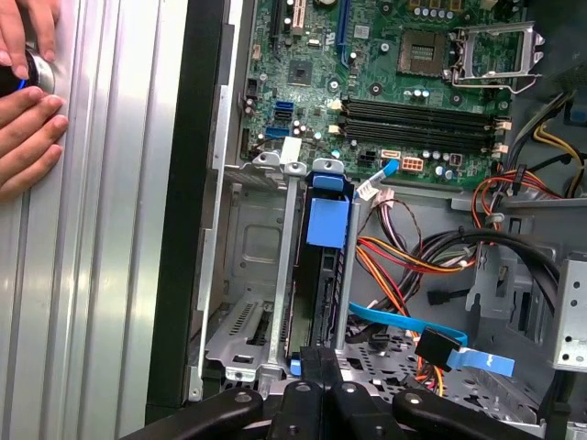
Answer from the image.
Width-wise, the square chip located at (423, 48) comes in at 0.04 m.
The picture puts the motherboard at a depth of 0.33 m.
